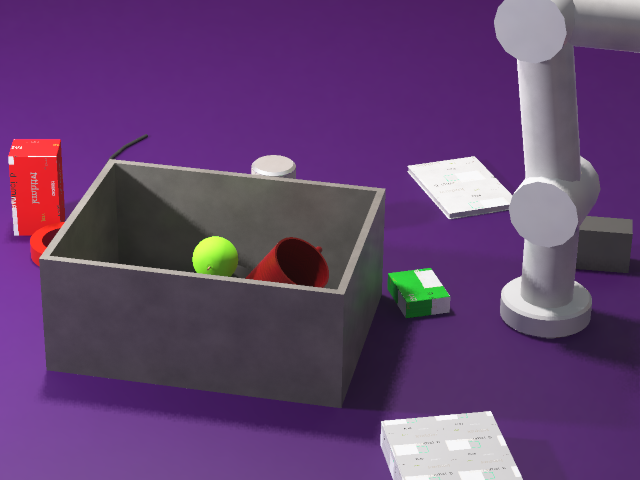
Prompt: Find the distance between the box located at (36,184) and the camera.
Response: Approx. 271 centimeters.

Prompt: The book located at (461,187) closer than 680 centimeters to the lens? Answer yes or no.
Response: Yes.

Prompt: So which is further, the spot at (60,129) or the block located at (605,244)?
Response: The spot at (60,129).

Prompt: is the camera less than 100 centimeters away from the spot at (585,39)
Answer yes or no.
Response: No.

